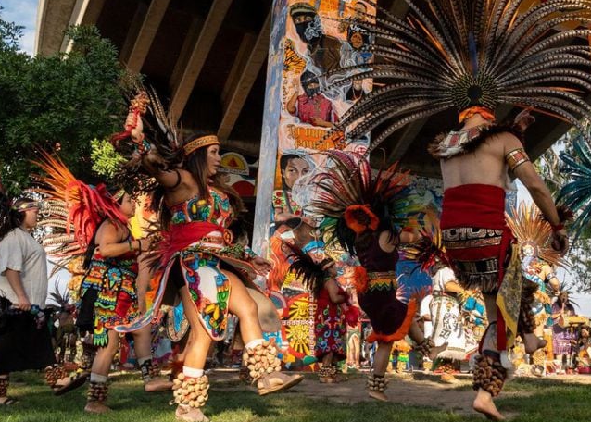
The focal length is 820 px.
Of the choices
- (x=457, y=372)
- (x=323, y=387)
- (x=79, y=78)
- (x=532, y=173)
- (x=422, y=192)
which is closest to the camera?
(x=532, y=173)

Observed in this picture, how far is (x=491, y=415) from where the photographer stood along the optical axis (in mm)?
5205

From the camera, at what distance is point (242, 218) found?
21.7 ft

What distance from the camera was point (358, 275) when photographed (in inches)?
367

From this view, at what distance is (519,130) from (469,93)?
1.58ft

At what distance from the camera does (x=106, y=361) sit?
22.5 ft

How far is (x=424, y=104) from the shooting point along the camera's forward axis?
6.27 m

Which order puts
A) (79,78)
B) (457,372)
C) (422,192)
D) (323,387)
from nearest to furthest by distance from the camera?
1. (323,387)
2. (457,372)
3. (79,78)
4. (422,192)

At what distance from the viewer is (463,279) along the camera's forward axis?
5800mm

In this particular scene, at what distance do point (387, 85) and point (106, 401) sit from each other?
3.75m

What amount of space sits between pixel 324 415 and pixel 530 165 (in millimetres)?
2250

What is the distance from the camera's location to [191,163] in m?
5.95

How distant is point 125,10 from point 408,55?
20.5 m

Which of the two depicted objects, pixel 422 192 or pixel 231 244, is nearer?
pixel 231 244

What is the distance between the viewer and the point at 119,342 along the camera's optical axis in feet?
23.7

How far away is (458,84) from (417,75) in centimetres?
33

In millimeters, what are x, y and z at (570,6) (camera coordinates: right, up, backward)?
(2009, 1495, -5777)

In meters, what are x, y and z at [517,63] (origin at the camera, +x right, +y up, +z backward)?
(1.68, 1.12, -6.03)

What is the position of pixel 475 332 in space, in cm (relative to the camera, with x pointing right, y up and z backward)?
(277, -187, -1251)

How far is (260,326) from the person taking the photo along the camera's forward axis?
19.8 ft

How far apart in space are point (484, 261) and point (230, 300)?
1777 millimetres

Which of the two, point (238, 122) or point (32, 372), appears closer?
point (32, 372)

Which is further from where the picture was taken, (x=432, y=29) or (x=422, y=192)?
(x=422, y=192)
